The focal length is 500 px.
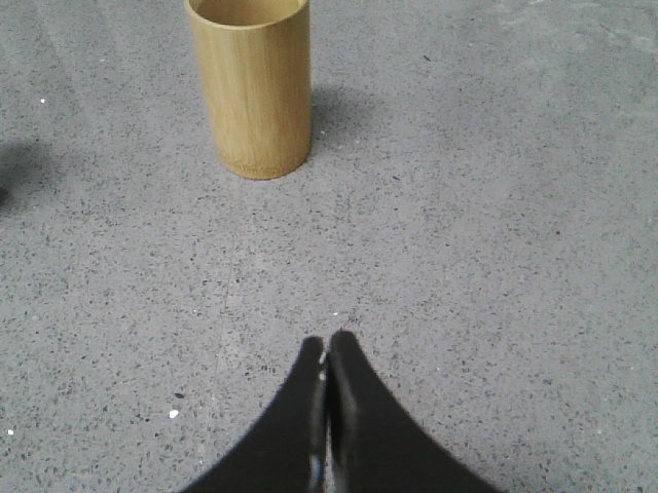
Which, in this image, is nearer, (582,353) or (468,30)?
(582,353)

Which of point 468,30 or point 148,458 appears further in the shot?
point 468,30

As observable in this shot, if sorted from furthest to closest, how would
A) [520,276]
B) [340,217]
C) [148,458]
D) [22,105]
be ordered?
1. [22,105]
2. [340,217]
3. [520,276]
4. [148,458]

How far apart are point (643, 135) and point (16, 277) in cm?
50.8

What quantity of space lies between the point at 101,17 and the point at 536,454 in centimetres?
57.4

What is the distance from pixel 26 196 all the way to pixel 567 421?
40.2cm

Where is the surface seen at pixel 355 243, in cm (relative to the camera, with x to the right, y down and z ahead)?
(2.1, 0.7, 36.6)

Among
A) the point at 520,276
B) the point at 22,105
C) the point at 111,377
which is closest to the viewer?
the point at 111,377

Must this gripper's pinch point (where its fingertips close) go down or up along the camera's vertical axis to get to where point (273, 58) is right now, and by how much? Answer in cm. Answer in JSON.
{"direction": "up", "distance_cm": 14.5}

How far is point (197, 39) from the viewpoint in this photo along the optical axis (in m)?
0.313

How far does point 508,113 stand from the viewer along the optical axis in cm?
46.1

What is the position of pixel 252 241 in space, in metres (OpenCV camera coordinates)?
(-0.053, 0.005, 0.366)

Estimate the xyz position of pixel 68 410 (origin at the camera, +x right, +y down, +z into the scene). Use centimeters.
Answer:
(-14.6, 10.0, 29.0)

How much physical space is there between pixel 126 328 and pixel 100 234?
0.275 feet

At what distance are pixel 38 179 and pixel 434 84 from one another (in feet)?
1.168

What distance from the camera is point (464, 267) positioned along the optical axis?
0.354 meters

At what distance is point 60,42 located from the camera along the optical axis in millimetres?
523

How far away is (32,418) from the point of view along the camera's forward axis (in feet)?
0.940

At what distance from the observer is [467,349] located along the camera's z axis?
31.6 cm

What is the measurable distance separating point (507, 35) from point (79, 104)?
434mm

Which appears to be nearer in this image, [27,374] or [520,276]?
[27,374]

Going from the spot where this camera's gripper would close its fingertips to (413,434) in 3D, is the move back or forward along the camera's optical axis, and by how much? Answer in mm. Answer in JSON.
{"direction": "back", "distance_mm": 42}

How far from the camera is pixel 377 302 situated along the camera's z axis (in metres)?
0.336

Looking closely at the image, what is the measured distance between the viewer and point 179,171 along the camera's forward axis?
0.410m

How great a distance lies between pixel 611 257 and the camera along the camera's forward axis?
0.361 m

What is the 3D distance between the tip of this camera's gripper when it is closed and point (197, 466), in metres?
0.194

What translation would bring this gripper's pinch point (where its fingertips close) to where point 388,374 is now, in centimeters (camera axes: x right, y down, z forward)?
(3.5, 5.2, 18.9)
